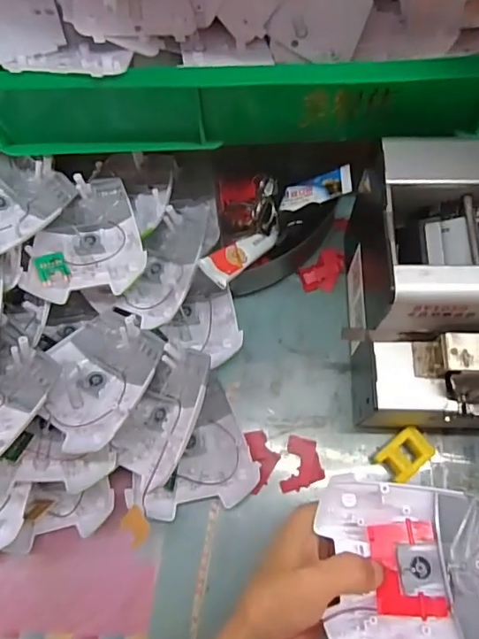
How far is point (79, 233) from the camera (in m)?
0.411
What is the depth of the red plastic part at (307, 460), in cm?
40.7
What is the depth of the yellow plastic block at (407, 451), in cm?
40.2
